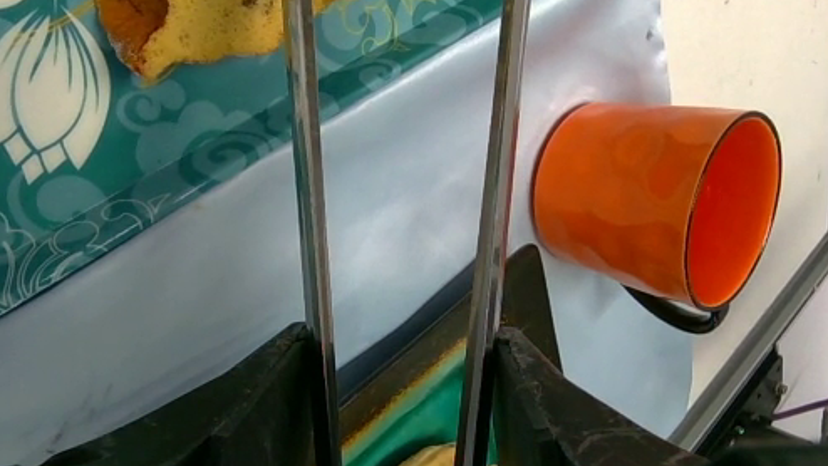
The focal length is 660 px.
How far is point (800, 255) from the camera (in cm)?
61.7
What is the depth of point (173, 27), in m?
0.164
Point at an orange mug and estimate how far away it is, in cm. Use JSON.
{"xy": [657, 196], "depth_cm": 26.9}
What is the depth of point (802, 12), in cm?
48.0
